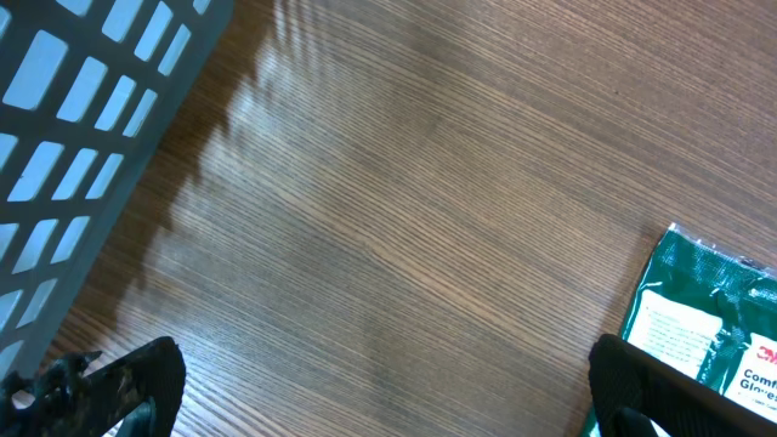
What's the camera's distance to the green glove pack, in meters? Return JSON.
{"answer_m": 0.248}
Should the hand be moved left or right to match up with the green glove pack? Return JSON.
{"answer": "right"}
